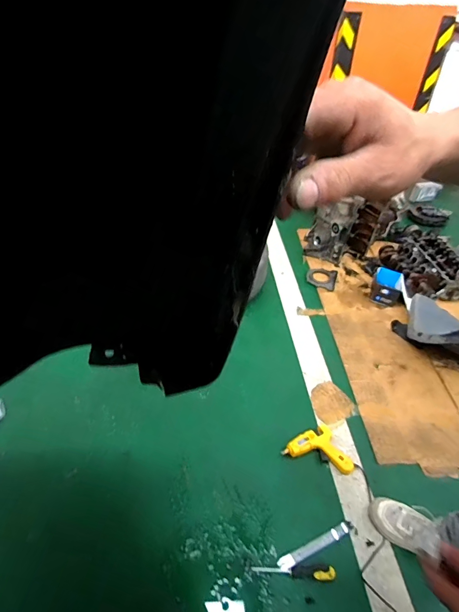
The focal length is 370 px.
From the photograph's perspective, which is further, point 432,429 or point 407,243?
point 407,243

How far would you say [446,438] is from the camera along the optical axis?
4.248 ft

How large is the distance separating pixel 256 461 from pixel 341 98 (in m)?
1.151

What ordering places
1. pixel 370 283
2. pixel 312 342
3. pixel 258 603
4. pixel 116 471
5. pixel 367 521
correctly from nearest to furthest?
pixel 258 603, pixel 367 521, pixel 116 471, pixel 312 342, pixel 370 283

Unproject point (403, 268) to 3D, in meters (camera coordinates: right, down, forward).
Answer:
(0.881, -0.188, 1.873)

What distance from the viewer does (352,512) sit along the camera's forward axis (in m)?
1.093

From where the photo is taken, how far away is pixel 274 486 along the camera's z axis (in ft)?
3.746

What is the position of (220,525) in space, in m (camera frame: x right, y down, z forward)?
(-0.026, 0.628, 1.063)

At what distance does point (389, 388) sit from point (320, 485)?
19.97 inches

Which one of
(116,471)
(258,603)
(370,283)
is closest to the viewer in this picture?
(258,603)

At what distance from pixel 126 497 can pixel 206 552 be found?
1.047 feet

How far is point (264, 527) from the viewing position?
3.494 ft

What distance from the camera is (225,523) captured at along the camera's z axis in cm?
106.9

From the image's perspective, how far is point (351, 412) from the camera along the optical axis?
4.411 ft

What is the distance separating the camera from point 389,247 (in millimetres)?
2001

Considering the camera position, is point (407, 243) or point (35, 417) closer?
point (35, 417)

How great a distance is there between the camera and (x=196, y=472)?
1159 millimetres

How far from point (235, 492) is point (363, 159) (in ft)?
3.682

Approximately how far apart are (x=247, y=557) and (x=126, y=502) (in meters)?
0.410

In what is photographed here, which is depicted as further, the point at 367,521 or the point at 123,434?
the point at 123,434

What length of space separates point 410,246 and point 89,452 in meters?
1.827

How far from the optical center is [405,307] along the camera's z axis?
5.663 feet

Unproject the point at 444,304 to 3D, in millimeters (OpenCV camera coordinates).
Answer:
(1056, -8, 1818)
